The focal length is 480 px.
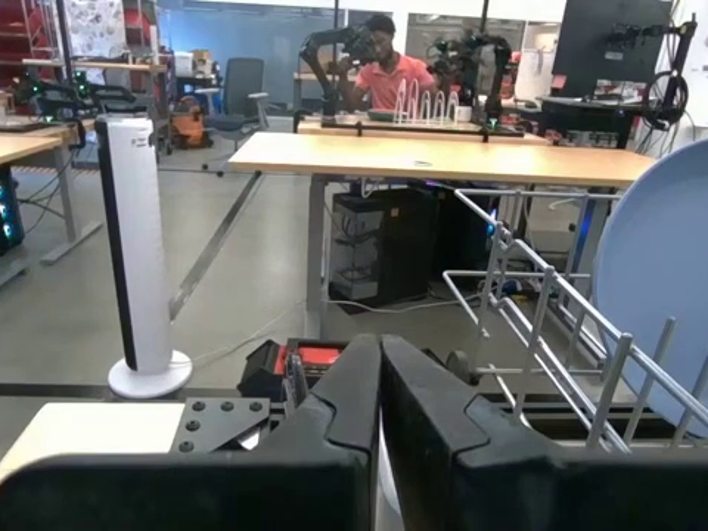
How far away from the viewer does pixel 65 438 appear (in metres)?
0.32

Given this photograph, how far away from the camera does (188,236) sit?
3033 mm

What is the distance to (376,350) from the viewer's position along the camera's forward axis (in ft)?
0.31

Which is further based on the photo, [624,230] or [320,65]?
[320,65]

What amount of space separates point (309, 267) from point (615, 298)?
175.3cm

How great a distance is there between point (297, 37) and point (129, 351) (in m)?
3.77

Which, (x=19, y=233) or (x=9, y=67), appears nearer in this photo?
(x=19, y=233)

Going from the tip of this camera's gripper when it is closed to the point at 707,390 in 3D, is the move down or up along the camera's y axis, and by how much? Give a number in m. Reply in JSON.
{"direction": "down", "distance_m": 0.059}

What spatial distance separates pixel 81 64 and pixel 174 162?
3.734 ft

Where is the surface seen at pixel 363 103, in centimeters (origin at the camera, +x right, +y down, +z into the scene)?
(4.9, -87.7, 260.7)

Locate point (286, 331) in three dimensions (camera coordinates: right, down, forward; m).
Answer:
(-0.292, 0.283, 2.052)

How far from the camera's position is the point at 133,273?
58.54 inches

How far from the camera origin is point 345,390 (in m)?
0.08

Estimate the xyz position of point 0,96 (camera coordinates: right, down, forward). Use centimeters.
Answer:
(-194.7, -93.1, 254.1)

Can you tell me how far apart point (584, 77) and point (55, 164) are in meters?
2.92

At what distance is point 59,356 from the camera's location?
1778 mm

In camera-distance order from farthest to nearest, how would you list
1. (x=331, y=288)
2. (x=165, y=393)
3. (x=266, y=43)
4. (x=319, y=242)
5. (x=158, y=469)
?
(x=266, y=43), (x=331, y=288), (x=319, y=242), (x=165, y=393), (x=158, y=469)

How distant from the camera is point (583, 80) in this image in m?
2.62

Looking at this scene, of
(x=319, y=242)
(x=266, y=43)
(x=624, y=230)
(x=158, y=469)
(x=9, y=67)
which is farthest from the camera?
(x=266, y=43)

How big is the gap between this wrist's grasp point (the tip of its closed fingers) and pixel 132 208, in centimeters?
148.6

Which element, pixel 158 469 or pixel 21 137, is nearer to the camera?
pixel 158 469

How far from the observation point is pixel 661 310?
0.31 metres

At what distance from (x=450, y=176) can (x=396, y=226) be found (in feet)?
1.98

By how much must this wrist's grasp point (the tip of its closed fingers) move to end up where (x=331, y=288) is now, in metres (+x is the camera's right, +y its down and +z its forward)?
(-0.122, 0.094, 2.259)

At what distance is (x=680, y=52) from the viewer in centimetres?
240.2

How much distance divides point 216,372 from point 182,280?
2.765 ft

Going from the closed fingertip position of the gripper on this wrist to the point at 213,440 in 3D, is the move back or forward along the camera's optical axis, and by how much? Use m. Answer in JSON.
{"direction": "forward", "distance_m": 0.183}
